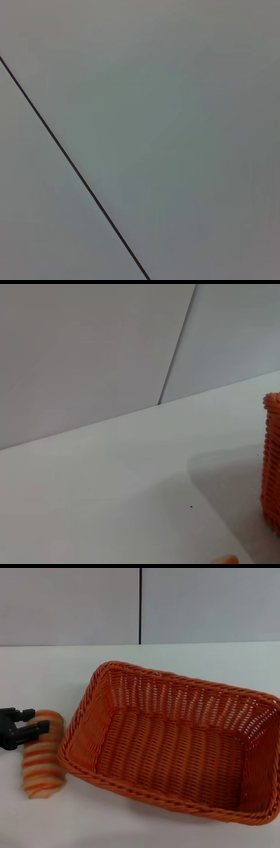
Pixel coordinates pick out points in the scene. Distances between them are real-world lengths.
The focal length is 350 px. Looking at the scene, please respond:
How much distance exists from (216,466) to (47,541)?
0.17m

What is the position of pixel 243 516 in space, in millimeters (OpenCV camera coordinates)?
(85, 76, 290)

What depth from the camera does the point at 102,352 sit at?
0.30 metres

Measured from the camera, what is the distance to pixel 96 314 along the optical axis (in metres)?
0.28

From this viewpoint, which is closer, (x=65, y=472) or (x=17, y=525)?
(x=17, y=525)

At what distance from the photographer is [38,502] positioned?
0.25 m

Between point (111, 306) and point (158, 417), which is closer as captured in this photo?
point (111, 306)

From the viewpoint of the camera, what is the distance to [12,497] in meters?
0.25

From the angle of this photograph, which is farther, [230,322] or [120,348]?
[230,322]

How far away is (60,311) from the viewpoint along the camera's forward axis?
9.95 inches

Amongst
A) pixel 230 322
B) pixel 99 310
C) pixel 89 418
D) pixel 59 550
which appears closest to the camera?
pixel 59 550

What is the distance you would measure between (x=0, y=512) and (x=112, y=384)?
5.93 inches

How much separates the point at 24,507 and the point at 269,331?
412 millimetres

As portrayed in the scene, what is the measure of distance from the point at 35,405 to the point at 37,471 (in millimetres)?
52

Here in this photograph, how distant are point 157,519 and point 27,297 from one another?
177 mm

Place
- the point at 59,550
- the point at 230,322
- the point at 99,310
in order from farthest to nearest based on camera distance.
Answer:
the point at 230,322 → the point at 99,310 → the point at 59,550

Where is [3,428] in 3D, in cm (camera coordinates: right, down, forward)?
(-10.5, 0.4, 27.9)

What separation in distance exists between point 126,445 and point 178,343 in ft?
0.40

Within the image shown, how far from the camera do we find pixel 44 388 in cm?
28.3

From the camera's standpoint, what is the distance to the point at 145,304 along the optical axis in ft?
1.00

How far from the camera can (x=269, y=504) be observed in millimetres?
277

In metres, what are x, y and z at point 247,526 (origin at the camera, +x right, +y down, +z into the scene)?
(0.085, 0.081, 0.281)

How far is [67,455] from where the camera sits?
30.2cm
